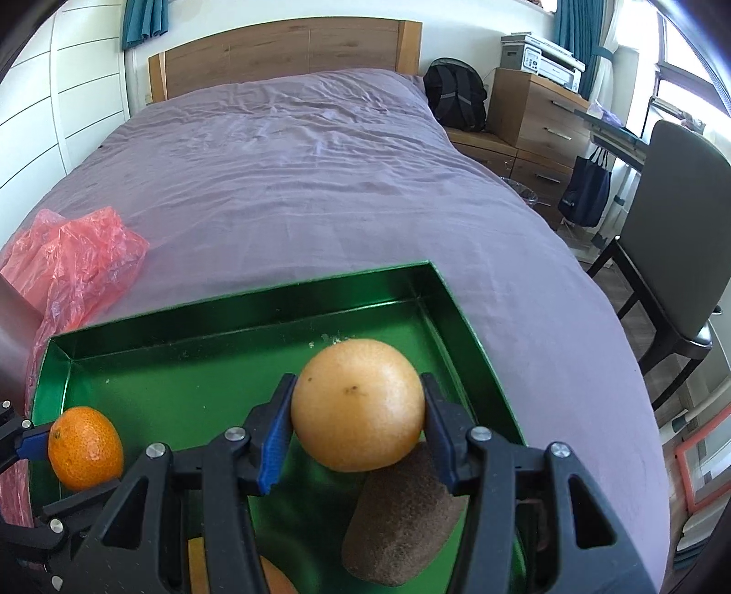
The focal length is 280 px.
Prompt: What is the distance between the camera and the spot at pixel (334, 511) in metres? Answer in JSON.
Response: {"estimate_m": 0.101}

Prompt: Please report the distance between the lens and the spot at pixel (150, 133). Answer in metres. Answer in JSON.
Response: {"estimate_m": 0.718}

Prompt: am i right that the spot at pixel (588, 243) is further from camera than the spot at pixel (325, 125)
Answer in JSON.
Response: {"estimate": true}

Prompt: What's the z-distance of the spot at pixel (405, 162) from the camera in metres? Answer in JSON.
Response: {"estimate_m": 0.401}

